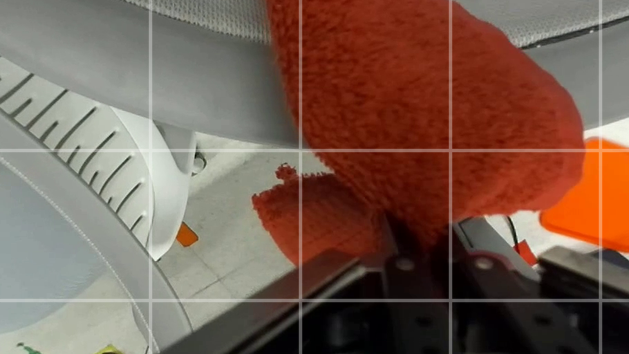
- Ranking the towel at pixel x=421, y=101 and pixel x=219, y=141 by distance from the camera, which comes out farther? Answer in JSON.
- {"answer": "pixel x=219, y=141"}
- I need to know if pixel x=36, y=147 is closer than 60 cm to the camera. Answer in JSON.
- {"answer": true}
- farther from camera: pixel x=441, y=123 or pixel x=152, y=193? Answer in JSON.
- {"answer": "pixel x=152, y=193"}
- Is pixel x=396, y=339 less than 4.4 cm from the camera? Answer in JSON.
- {"answer": false}
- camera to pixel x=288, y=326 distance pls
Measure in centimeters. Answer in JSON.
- {"answer_cm": 10.2}
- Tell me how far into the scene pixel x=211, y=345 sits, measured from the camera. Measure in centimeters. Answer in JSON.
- {"answer_cm": 9.3}
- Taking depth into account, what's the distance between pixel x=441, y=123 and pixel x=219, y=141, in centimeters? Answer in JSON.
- {"answer_cm": 108.0}
